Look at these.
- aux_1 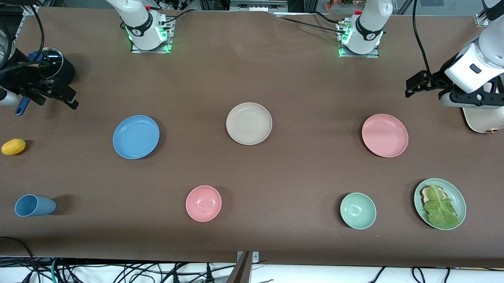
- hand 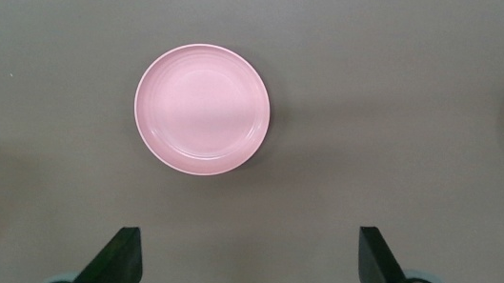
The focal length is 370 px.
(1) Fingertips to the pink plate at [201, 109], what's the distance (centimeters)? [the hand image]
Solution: approximately 41.1 centimeters
